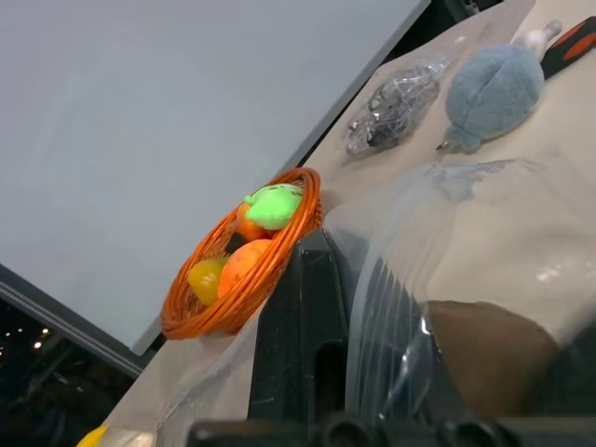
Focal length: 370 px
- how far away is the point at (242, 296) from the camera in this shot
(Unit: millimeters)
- Looks like 349 millimeters.
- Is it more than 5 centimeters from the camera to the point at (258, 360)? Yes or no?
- yes
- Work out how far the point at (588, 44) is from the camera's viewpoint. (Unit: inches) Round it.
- It's 13 inches away.
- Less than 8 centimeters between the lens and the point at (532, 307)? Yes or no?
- no
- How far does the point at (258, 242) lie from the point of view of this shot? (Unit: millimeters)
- That's 427 millimeters.
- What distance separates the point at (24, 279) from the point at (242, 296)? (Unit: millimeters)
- Just about 574 millimeters.
